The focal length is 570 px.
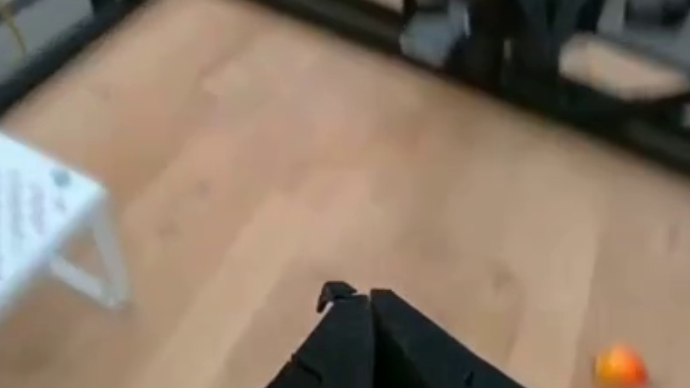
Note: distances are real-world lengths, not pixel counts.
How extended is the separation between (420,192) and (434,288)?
0.100 meters

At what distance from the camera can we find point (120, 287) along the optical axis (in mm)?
386

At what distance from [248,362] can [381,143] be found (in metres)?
0.255

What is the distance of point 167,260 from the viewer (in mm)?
441

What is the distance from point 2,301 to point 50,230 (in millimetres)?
42

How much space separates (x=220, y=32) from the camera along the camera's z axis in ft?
2.054

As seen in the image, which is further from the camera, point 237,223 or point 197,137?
point 197,137

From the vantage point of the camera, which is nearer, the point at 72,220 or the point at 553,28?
the point at 72,220

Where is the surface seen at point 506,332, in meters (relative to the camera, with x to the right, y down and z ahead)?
(0.126, 0.109, 0.452)

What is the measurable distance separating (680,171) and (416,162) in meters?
0.275

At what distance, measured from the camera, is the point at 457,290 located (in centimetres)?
46.9

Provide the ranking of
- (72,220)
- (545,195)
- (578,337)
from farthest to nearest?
1. (545,195)
2. (578,337)
3. (72,220)

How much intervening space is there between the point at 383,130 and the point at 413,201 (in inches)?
3.48

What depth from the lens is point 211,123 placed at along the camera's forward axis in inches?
21.24

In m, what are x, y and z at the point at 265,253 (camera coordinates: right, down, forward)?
(-0.065, 0.049, 0.461)

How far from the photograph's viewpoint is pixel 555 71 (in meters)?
0.641

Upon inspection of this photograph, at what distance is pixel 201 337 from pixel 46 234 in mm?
155

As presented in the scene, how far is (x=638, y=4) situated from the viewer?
0.398 metres

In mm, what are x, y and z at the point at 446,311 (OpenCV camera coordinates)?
(80, 94, 454)

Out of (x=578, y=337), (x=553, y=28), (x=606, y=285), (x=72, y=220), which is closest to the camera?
(x=72, y=220)

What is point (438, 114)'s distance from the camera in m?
0.598

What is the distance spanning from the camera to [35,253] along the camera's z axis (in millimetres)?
280
